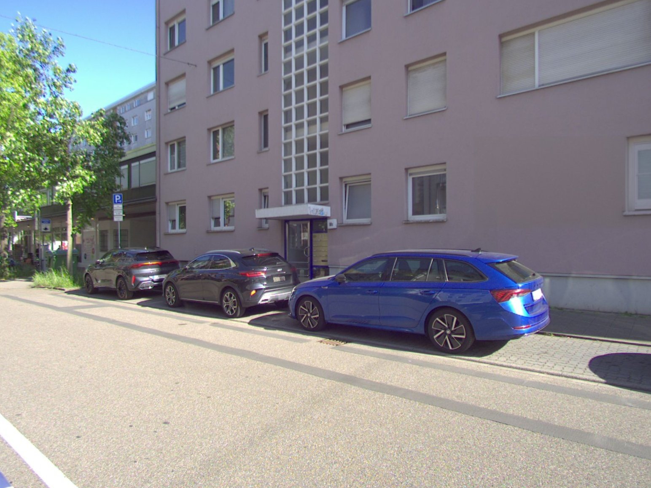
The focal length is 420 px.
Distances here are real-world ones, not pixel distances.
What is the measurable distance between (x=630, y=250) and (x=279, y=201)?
32.1 feet

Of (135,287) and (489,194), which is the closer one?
(489,194)

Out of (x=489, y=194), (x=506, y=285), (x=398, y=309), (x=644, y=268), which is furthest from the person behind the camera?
(x=489, y=194)

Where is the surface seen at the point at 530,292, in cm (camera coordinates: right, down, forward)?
(279, 64, 590)

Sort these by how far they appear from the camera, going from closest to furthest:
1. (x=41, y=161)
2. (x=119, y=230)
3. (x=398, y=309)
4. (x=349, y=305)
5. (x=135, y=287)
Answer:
1. (x=398, y=309)
2. (x=349, y=305)
3. (x=135, y=287)
4. (x=41, y=161)
5. (x=119, y=230)

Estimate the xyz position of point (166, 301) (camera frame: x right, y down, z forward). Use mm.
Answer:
(-4297, 1518, 11155)

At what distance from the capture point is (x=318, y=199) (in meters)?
13.5

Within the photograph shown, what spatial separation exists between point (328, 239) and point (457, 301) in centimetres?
731

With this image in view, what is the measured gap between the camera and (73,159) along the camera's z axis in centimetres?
1714

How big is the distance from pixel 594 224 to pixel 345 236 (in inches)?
246

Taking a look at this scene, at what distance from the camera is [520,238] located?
970cm

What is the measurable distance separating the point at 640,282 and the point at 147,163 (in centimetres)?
2376

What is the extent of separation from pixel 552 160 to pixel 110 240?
87.1ft

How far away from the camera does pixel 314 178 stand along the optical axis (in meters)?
16.0

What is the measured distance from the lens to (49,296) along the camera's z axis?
14.5 meters

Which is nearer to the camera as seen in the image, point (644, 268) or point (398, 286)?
point (398, 286)

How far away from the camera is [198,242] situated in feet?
57.5

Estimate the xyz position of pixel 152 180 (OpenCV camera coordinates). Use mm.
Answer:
(-10175, -3599, 24232)

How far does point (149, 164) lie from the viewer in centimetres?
2434

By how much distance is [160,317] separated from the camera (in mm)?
9634

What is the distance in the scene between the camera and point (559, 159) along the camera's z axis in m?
9.61

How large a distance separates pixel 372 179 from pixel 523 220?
4194 millimetres

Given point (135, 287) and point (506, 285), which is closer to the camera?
point (506, 285)
